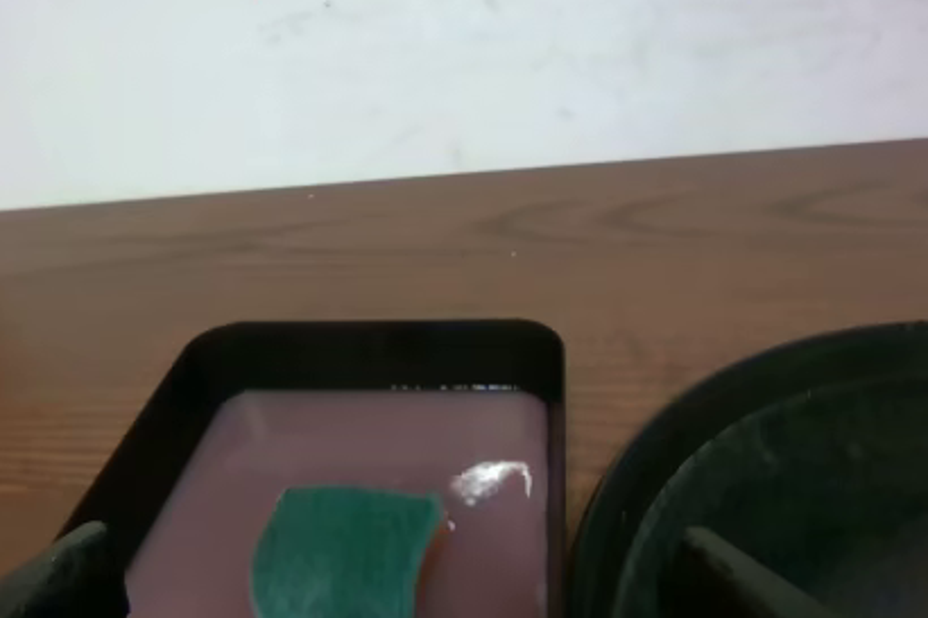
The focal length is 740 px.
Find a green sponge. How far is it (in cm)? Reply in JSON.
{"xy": [347, 539], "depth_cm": 26.9}
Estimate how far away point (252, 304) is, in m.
0.483
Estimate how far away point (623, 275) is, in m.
0.451
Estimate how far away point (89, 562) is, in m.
0.086
